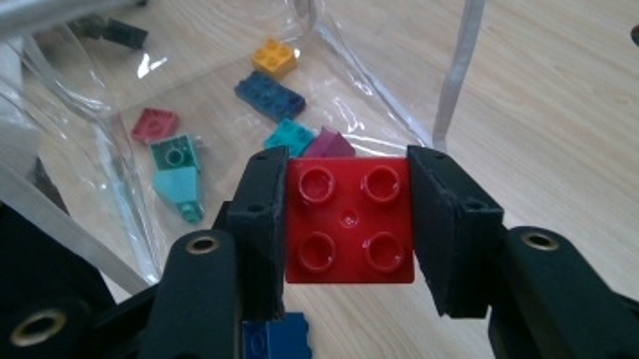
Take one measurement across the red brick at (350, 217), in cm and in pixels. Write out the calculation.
True span ≈ 3.0 cm
Opposite edges: (350, 158), (350, 282)
Span in the image = 282 - 158 = 124 px
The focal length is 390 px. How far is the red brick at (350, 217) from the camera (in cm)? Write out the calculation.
Depth = focal length · true span / span in the image = 390 · 3.0 / 124 = 9.4 cm
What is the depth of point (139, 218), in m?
0.309
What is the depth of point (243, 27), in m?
0.425
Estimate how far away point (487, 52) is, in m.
0.380
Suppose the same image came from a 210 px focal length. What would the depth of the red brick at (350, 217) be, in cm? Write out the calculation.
Depth = focal length · true span / span in the image = 210 · 3.0 / 124 = 5.1 cm
